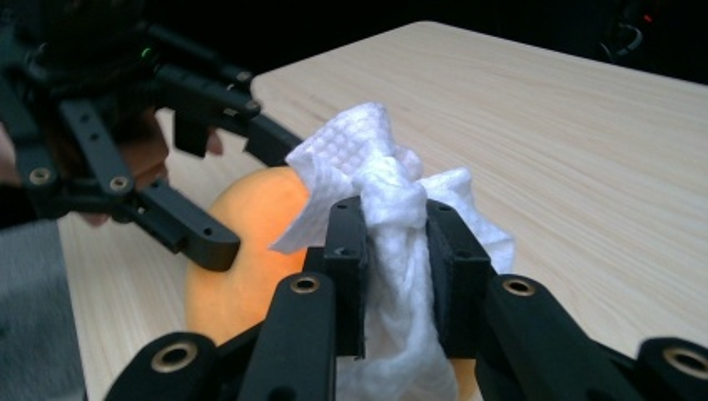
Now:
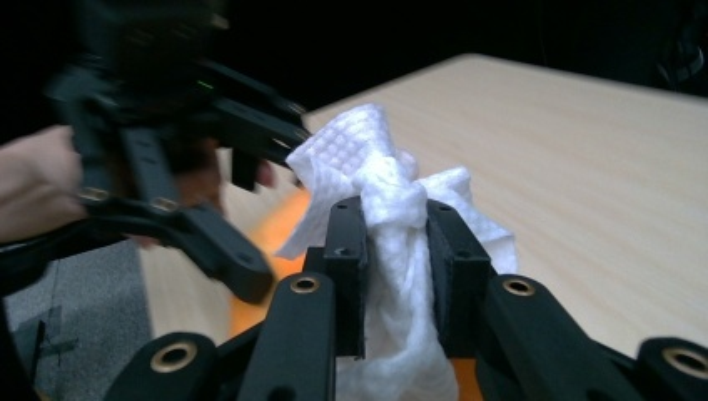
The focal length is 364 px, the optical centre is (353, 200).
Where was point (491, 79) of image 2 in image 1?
[447, 45]
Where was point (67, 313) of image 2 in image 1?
out of view
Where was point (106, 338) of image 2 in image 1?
[42, 321]
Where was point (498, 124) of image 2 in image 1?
[452, 90]
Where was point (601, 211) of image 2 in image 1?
[548, 176]
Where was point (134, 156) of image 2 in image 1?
moved
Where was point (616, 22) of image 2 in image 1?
out of view
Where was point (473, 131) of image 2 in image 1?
[427, 97]
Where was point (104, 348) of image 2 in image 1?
[41, 332]
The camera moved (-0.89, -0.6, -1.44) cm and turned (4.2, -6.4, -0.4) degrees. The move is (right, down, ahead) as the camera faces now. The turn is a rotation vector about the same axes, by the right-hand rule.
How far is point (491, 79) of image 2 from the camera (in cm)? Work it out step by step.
Match in image 1: (447, 45)
Lens distortion: small
Without the rotation = (447, 45) rotated by (-4.2, 6.4, 0.4) degrees = (489, 72)
Shift in y = 72 − 79 = -7 px, too small to triangulate
Depth ≈ 56.1 cm
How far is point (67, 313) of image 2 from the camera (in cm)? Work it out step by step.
Match in image 1: out of view, so can't triangulate
Depth ≈ 123.2 cm
